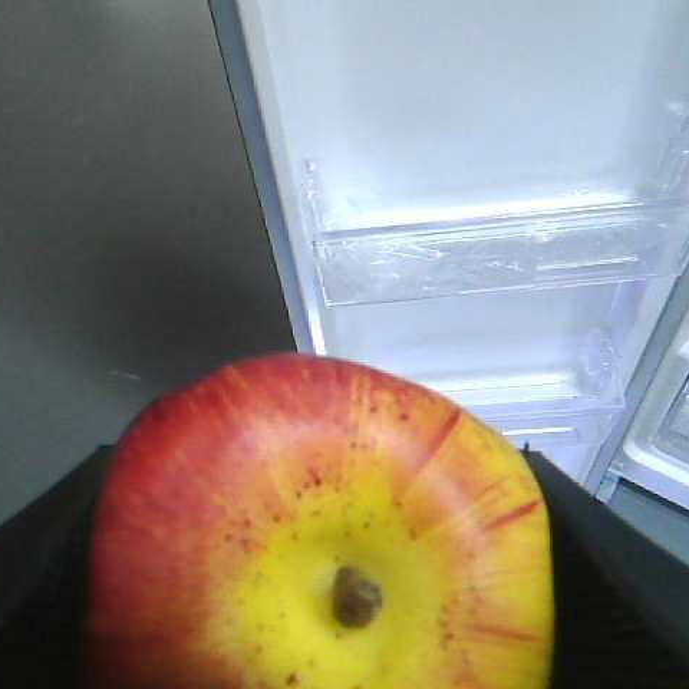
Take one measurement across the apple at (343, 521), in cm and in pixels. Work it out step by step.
Real span ~ 6.0 cm
Edge pixels: (95, 521), (546, 521)
Span in pixels = 546 - 95 = 451 px
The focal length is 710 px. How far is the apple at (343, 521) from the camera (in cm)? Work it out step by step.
Distance = focal length * real span / span in pixels = 710 * 6.0 / 451 = 9.4 cm
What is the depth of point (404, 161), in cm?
53.0
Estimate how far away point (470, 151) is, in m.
0.526
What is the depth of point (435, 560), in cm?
9.2
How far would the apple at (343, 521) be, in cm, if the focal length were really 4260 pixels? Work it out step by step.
Distance = focal length * real span / span in pixels = 4260 * 6.0 / 451 = 56.7 cm
